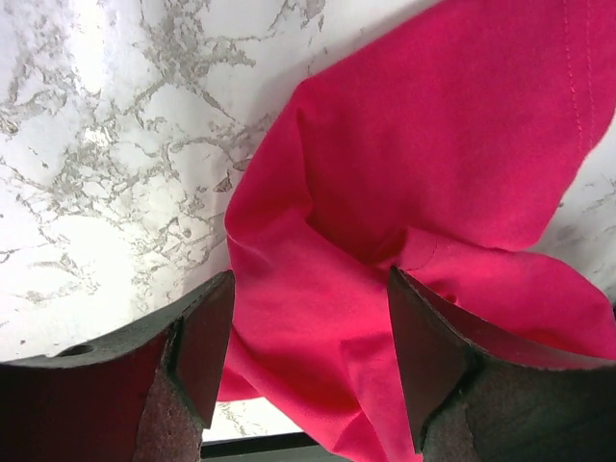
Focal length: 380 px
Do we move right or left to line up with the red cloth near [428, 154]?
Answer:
Right.
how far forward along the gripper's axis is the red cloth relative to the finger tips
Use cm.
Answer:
About 4.0 centimetres.
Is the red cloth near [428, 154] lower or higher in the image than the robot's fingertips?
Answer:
Higher.
